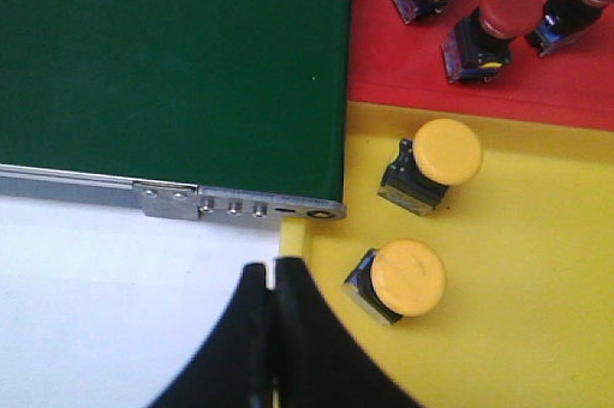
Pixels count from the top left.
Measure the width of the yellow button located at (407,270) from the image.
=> 3.7 cm
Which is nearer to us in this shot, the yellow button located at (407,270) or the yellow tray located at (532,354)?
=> the yellow button
